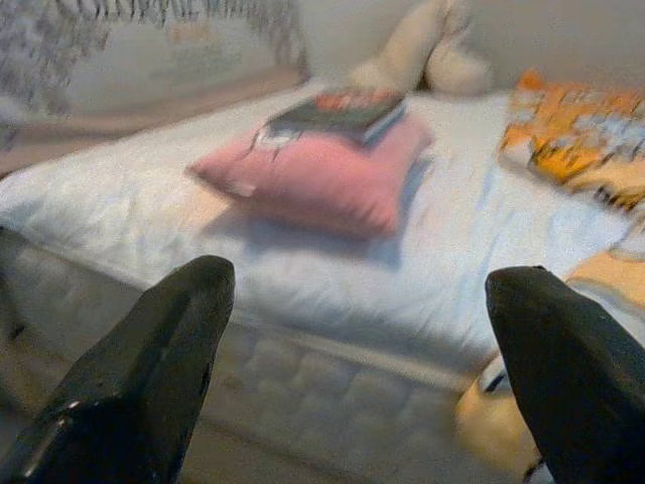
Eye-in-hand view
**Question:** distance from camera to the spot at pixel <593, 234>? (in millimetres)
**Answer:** 496 mm

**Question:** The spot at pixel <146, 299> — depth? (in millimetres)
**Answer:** 76 mm

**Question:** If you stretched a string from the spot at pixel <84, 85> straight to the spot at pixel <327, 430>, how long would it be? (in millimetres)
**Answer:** 860 mm

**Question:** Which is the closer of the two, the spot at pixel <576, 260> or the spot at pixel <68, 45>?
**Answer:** the spot at pixel <576, 260>

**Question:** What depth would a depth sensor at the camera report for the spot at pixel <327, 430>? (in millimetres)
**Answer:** 499 mm

